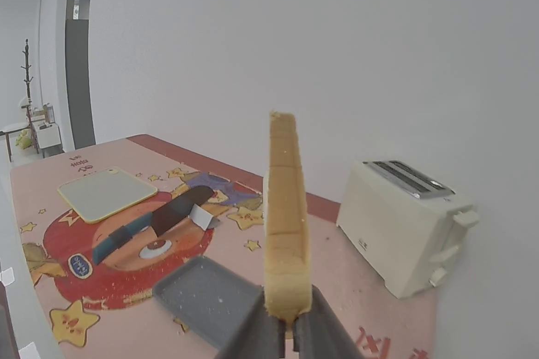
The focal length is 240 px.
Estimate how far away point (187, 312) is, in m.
0.28
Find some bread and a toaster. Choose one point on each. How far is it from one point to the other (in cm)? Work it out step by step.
Bread: pixel (287, 237), depth ~ 6.8 cm
Toaster: pixel (400, 218), depth ~ 33.6 cm
Offset in the image plane ~ 17.6 cm
Depth offset = 33.6 - 6.8 = 26.8 cm
Total distance = sqrt(offset in the image plane**2 + depth offset**2) = sqrt(17.6**2 + 26.8**2) = 32.1 cm
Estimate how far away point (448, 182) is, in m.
0.46
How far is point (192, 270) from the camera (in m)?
0.35
